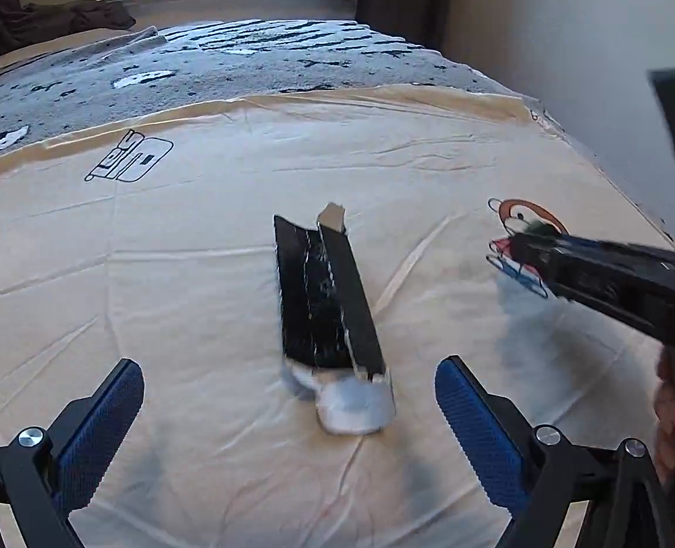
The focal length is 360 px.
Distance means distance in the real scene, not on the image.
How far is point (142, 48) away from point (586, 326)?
32.46 inches

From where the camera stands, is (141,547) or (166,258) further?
(166,258)

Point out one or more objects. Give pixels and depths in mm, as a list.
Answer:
- torn black carton (326, 311): 187 mm

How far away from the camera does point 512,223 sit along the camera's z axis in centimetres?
28.1

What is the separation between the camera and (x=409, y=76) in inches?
19.86

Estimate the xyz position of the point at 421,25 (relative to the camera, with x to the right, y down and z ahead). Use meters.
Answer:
(0.397, -1.054, 1.259)

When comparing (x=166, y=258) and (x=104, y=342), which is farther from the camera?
(x=166, y=258)

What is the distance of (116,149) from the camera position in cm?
26.9

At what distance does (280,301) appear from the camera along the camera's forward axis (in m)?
0.191

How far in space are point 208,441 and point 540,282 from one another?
0.233m

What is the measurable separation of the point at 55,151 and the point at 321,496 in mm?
368

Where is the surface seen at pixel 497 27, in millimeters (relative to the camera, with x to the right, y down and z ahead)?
(720, -1023, 1158)

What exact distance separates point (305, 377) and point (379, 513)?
72 mm

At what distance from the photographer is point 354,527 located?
119mm

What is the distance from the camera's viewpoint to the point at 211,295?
0.186 m

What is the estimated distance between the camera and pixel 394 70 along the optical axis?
1.683ft

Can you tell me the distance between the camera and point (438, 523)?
0.401 ft

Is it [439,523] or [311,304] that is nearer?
[439,523]
